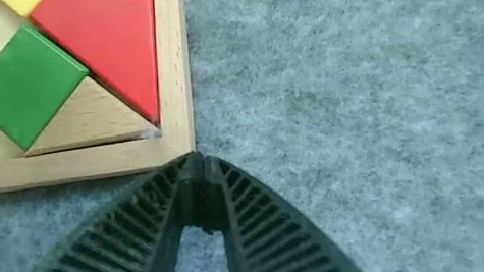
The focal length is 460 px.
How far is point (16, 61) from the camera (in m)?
0.164
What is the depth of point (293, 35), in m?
0.157
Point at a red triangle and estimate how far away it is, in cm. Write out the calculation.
Location: (96, 12)
Edge pixels: (31, 13), (152, 7)
Apparent size = √((152 - 31)² + (13 - 7)²) = 121 px
Actual size ≈ 4.6 cm
Distance from the camera = focal length · actual size / apparent size = 460 · 4.6 / 121 = 17.5 cm
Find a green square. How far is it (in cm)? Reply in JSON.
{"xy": [33, 75], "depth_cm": 16.1}
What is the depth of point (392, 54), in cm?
14.9
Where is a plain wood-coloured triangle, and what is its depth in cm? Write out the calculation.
Location: (94, 118)
Edge pixels: (81, 82), (91, 145)
Apparent size = √((91 - 81)² + (145 - 82)²) = 64 px
Actual size ≈ 2.2 cm
Distance from the camera = focal length · actual size / apparent size = 460 · 2.2 / 64 = 15.8 cm
